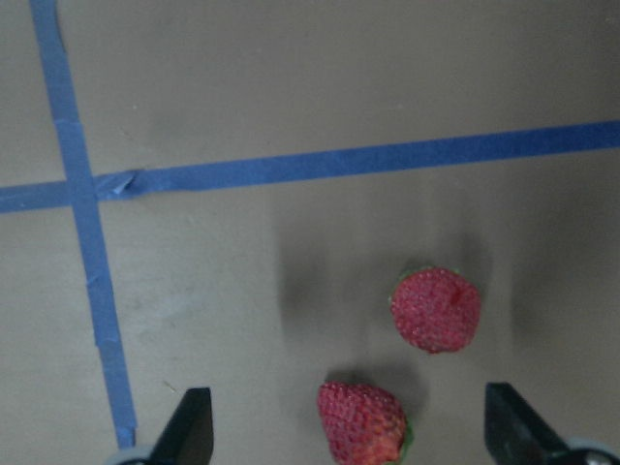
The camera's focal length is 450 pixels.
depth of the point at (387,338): 0.181 metres
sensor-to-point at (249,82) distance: 0.163 metres
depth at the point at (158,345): 0.183 metres
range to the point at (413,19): 0.158 metres
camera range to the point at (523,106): 0.163 metres
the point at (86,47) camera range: 0.162 metres
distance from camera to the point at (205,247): 0.175 metres
